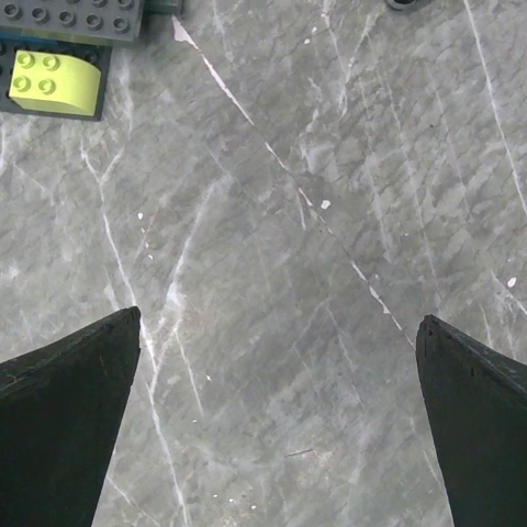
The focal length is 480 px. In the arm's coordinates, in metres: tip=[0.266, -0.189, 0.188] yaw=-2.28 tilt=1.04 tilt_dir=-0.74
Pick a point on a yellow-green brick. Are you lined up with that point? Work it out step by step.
Yellow-green brick: pixel (56, 81)
Going straight down, the gripper lands at: (273, 330)
Offset right in the image ≈ -0.143 m
Offset up in the image ≈ 0.156 m
Image right, in the arm's axes = (cos(yaw), sin(yaw)) = (cos(-2.28), sin(-2.28)) = (-0.651, -0.759)
Image up, in the arm's axes = (-sin(yaw), cos(yaw)) = (0.759, -0.651)
Move = offset right × image right + offset up × image up = -0.143 × (-0.651, -0.759) + 0.156 × (0.759, -0.651) = (0.211, 0.007) m
Target = tip + move = (0.266, -0.189) + (0.211, 0.007) = (0.477, -0.182) m
Distance to move = √(0.211² + 0.007²) = 0.211 m
Lined up (within 0.02 m)? 0.211 ≥ 0.02, so no
